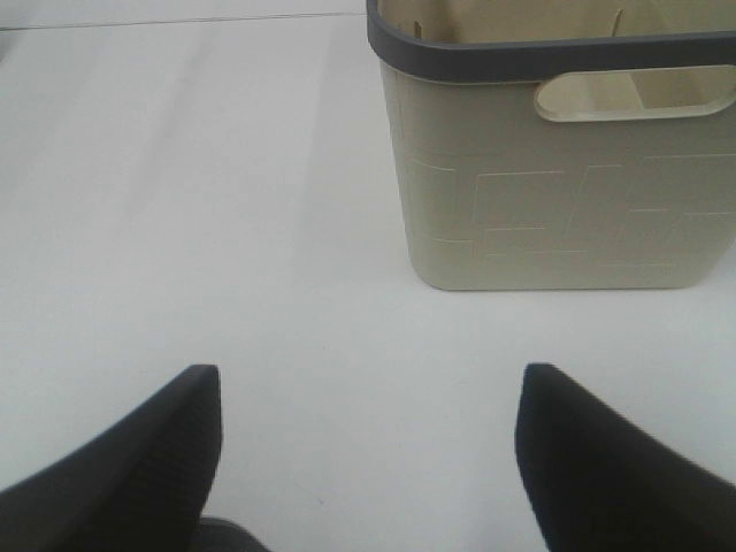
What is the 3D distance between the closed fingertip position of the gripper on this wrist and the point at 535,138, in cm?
22.4

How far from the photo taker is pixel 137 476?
0.080 metres

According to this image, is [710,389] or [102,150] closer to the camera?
[710,389]

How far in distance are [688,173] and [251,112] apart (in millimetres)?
411

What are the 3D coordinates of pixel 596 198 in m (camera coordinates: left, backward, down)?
(-0.134, -0.340, -0.034)

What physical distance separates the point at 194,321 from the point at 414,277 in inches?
6.67

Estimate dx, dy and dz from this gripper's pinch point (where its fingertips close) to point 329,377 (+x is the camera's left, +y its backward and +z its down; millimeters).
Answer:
(27, -276, 53)

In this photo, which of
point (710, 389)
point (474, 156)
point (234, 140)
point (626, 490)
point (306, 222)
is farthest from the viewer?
point (234, 140)

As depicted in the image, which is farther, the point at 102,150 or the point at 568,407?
the point at 102,150

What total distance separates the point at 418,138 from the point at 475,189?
0.158 ft

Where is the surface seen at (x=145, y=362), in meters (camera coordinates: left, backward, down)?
(0.160, -0.415, 0.076)

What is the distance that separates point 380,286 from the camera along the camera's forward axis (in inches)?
17.38

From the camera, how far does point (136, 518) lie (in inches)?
3.14

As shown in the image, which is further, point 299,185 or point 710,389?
point 299,185

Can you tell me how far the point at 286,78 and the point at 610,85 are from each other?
13.12 inches

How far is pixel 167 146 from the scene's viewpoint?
22.21 inches

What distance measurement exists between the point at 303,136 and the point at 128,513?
1.661 ft

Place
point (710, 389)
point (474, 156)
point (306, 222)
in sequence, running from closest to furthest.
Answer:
point (474, 156) < point (710, 389) < point (306, 222)

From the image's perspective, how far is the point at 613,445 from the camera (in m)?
0.085

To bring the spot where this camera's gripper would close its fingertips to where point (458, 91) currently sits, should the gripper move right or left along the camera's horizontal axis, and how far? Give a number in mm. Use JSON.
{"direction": "right", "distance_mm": 44}

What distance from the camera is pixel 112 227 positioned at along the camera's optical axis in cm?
50.1

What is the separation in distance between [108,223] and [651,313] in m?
0.441

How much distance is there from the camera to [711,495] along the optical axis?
0.072 metres

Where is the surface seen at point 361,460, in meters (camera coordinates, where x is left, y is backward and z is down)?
(0.004, -0.360, 0.127)

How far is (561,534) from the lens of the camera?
10.0cm

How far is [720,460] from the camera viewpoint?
344mm

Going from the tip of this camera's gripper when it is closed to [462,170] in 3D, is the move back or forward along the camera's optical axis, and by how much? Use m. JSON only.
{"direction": "forward", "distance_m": 0.206}
